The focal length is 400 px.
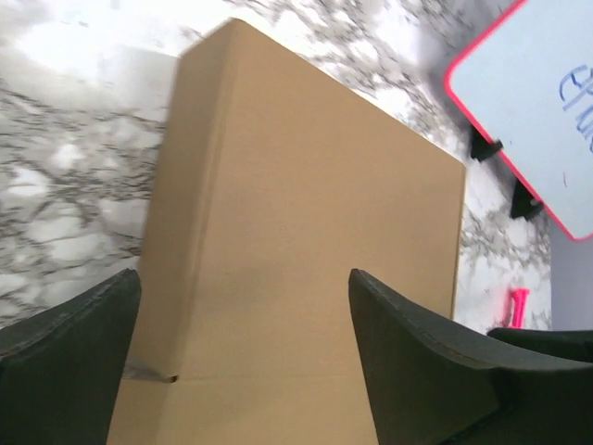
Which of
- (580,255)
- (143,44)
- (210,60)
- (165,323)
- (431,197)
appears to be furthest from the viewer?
(580,255)

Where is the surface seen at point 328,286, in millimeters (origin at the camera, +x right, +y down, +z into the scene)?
(19, 39, 249)

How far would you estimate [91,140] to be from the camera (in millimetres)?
212

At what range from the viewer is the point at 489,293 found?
21.83 inches

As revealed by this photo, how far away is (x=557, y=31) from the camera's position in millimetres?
424

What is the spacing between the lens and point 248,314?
20.7cm

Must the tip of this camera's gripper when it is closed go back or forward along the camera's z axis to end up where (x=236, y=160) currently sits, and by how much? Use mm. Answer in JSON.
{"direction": "forward", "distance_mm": 55}

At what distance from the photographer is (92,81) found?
0.21 m

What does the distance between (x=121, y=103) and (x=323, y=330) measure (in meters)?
0.18

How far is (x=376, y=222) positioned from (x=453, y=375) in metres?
0.21

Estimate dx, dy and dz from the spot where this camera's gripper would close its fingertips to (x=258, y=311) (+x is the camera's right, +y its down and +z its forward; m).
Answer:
(-0.001, 0.026, 0.064)

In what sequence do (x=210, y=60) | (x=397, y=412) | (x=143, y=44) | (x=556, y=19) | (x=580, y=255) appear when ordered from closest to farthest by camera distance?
1. (x=397, y=412)
2. (x=210, y=60)
3. (x=143, y=44)
4. (x=556, y=19)
5. (x=580, y=255)

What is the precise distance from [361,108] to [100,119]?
0.16 metres

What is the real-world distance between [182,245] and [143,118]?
0.09 metres

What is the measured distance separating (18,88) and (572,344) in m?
0.39

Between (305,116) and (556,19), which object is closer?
(305,116)

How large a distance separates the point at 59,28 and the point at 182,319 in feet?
0.54

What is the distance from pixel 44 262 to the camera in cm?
19.5

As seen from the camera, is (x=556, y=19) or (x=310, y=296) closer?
(x=310, y=296)

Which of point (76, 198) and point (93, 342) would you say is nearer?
point (93, 342)

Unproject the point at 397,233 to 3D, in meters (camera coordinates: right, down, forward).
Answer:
(0.072, 0.008, 0.298)

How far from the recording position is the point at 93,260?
0.693 feet

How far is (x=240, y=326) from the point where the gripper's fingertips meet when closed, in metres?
0.07

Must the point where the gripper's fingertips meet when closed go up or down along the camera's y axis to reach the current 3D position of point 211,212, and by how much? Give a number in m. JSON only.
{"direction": "up", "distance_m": 0.025}

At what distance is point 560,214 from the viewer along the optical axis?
1.999 ft

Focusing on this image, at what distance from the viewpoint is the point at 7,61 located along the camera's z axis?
0.18 m

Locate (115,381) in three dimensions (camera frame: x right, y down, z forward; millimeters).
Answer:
(-56, 49, 119)
